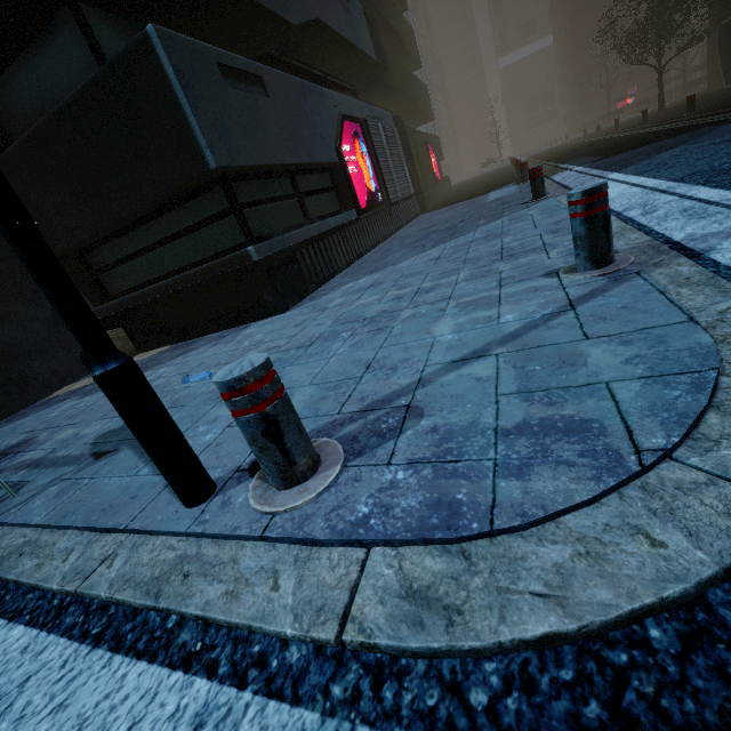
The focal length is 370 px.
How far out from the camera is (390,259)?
21.0ft

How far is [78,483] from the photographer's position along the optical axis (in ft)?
7.79

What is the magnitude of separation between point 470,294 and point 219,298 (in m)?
3.94

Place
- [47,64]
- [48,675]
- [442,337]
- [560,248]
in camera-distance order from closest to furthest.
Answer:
[48,675] → [442,337] → [560,248] → [47,64]

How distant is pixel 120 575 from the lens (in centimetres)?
148

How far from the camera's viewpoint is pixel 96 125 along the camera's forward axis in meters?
4.86

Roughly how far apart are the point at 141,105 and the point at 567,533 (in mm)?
6105

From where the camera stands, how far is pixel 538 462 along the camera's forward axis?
1218 mm

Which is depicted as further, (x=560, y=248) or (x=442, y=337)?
(x=560, y=248)

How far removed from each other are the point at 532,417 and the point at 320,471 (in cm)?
89

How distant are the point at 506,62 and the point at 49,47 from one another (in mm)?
93025

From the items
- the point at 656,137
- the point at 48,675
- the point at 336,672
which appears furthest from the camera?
the point at 656,137

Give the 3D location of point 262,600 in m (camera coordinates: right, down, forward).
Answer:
(-0.32, 0.73, 1.14)

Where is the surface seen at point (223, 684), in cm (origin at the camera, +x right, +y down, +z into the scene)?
(-39, 88, 101)

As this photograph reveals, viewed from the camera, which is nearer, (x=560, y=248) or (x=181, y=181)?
(x=560, y=248)

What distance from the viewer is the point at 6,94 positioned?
18.5ft

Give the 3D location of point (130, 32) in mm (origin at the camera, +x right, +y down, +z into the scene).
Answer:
(-3459, -4907, 5387)

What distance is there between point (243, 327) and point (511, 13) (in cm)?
9798

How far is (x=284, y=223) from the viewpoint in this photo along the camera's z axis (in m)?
6.40

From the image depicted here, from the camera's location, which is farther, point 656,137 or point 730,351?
point 656,137

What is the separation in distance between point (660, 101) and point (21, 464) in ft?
103

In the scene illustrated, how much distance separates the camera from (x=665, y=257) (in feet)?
7.98

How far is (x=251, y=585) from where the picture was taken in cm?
121
